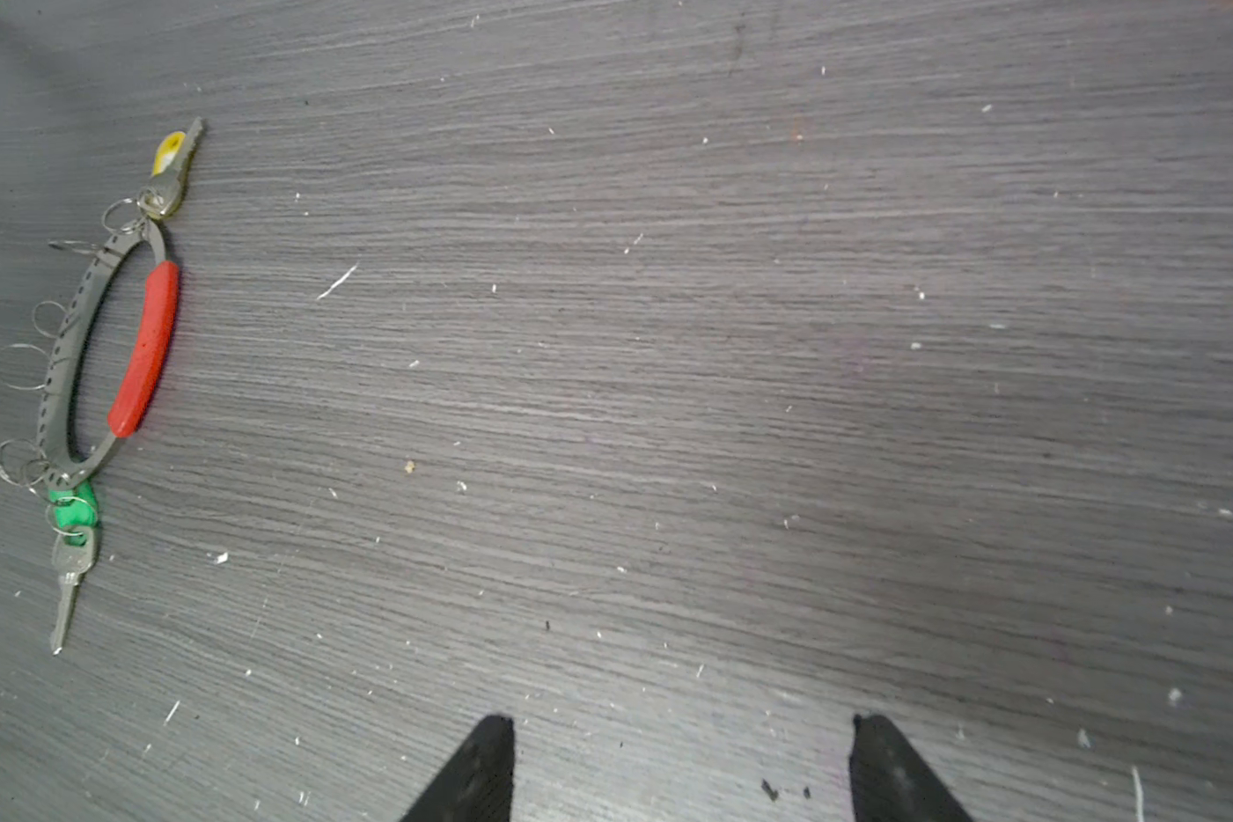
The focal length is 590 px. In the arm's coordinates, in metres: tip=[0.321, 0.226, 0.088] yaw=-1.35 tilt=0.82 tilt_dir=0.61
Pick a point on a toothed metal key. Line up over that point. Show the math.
Toothed metal key: at (76, 556)
Where the gripper would land: (783, 676)
Offset right in the picture ≈ -0.328 m
Offset up in the picture ≈ 0.038 m
Picture right, in the arm's axes = (cos(yaw), sin(yaw)) = (cos(-1.35), sin(-1.35)) = (0.219, -0.976)
Picture up, in the arm's axes = (-sin(yaw), cos(yaw)) = (0.976, 0.219)
Move = offset right · picture right + offset up · picture up = -0.328 · (0.219, -0.976) + 0.038 · (0.976, 0.219) = (-0.035, 0.328) m
New position = tip + move = (0.321, 0.226) + (-0.035, 0.328) = (0.286, 0.554) m
Distance to move = √((-0.035)² + 0.328²) = 0.330 m
Lined up before moving (within 0.02 m)? 0.330 ≥ 0.02, so no
